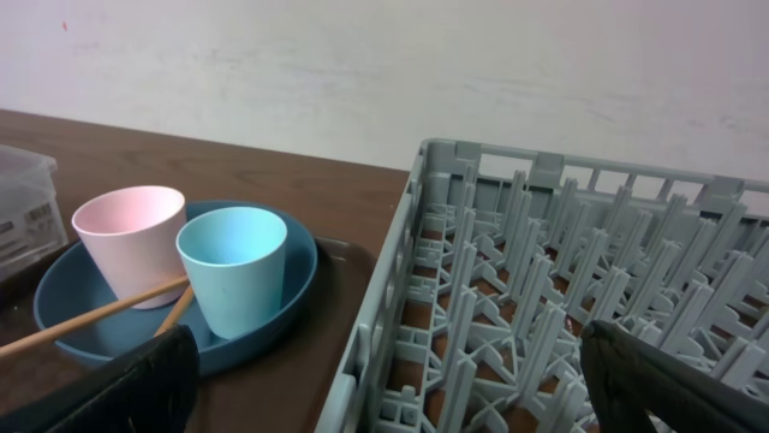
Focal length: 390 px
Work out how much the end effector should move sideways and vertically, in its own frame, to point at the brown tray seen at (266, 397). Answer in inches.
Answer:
left 3.1 inches, down 6.1 inches
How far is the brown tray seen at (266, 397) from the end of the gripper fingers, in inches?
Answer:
roughly 8.3 inches
